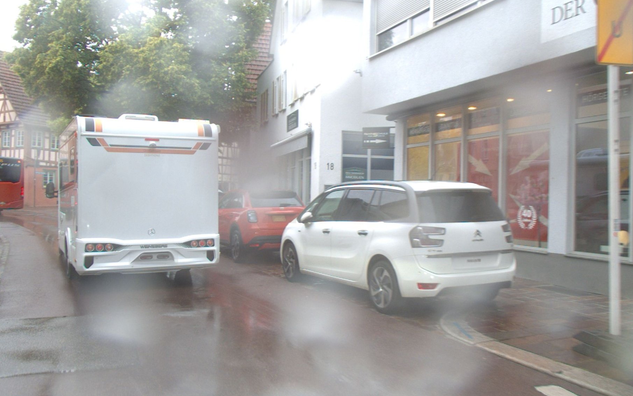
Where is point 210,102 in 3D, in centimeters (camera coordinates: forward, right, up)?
(2109, -394, 341)

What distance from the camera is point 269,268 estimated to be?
1163cm

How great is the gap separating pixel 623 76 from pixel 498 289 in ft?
14.1

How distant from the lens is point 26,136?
39.1 m

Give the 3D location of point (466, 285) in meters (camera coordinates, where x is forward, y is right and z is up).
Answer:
(6.83, 1.81, -1.01)

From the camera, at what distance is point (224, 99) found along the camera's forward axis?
2195cm

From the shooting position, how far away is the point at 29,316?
7150 mm

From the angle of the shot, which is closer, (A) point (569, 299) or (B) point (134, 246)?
(A) point (569, 299)

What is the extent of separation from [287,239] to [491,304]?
3.85 metres

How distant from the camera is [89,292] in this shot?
26.8ft

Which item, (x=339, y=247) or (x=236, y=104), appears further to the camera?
(x=236, y=104)

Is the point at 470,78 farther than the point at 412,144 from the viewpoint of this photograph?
No

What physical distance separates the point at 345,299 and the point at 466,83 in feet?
14.4

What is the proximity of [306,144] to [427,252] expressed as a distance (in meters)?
12.1

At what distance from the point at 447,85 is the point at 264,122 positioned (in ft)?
54.8

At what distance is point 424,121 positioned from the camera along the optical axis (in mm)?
13893

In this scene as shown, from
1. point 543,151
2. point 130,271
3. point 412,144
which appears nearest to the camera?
point 130,271

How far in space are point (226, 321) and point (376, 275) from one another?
306 cm

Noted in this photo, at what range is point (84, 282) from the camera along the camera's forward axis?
8594mm

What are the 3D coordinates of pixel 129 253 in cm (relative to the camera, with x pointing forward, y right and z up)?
(850, -281, -79)

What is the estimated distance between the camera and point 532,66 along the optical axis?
860 centimetres

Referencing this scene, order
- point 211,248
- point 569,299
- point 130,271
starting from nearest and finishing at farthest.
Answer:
point 569,299 < point 130,271 < point 211,248

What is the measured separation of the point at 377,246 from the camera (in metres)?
7.36
